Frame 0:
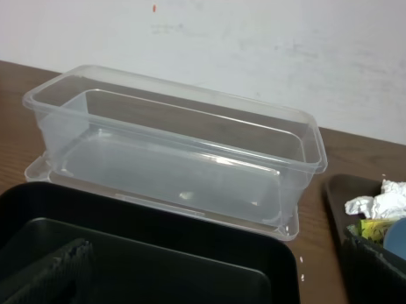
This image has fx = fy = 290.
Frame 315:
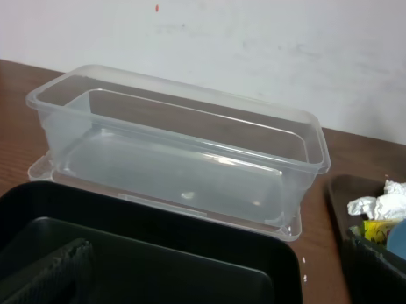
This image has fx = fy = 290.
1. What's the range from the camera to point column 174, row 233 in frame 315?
11.0 inches, roughly.
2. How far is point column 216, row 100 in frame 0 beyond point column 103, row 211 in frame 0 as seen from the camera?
3.9 inches more distance.
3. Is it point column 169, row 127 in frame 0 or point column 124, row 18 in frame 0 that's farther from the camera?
The more distant is point column 124, row 18 in frame 0.
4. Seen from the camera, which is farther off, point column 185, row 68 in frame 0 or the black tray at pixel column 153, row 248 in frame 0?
The farther one is point column 185, row 68 in frame 0.
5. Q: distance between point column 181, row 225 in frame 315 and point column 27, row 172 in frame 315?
7.8 inches or so.
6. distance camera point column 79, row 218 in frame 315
Approximately 11.5 inches.
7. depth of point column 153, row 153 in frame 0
12.0 inches.
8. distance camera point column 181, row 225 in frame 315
The camera is 10.8 inches from point column 181, row 225 in frame 315.
